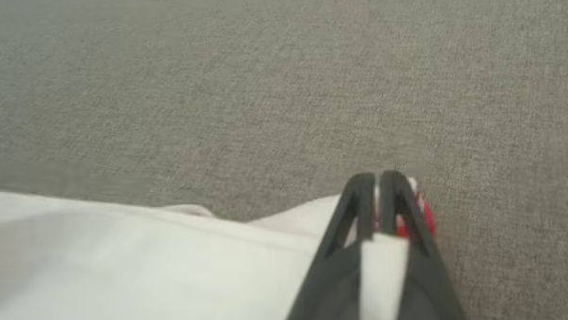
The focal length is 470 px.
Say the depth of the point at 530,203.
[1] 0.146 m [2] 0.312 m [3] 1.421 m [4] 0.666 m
[1]
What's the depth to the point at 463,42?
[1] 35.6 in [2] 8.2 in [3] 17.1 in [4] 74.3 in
[2]
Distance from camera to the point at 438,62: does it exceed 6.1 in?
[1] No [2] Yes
[2]
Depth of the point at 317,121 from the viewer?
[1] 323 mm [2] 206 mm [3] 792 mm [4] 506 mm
[2]
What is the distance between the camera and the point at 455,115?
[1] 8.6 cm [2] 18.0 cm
[2]
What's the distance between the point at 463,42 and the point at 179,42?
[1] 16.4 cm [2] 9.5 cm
[1]
